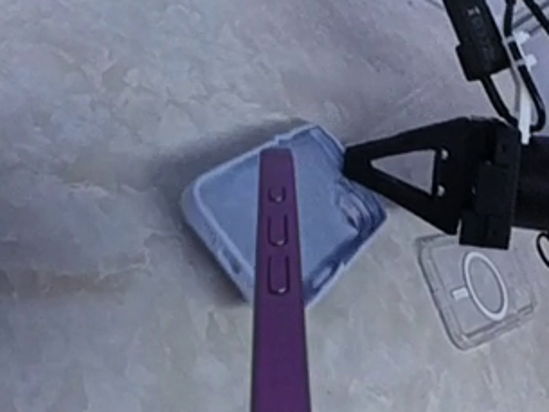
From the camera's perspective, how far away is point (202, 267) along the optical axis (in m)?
0.289

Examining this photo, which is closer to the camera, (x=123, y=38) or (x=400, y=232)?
(x=123, y=38)

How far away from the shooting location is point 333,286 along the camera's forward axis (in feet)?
1.126

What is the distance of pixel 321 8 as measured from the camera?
19.18 inches

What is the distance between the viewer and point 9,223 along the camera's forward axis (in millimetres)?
234

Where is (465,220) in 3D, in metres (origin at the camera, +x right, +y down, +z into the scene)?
(0.105, 0.007, 0.340)

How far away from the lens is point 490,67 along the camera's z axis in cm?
34.6

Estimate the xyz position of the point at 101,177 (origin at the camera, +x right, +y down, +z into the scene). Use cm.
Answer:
(-7.6, -1.3, 27.5)

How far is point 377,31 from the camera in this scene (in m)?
0.537

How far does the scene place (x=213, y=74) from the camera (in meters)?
0.360

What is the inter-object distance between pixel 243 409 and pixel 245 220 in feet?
0.304

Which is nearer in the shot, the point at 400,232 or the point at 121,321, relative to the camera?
the point at 121,321

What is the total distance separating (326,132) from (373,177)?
0.048 m

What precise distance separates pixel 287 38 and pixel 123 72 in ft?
0.507

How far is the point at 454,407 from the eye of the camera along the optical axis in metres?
0.364

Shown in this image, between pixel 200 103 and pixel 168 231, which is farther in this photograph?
pixel 200 103

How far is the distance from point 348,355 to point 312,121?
0.506ft
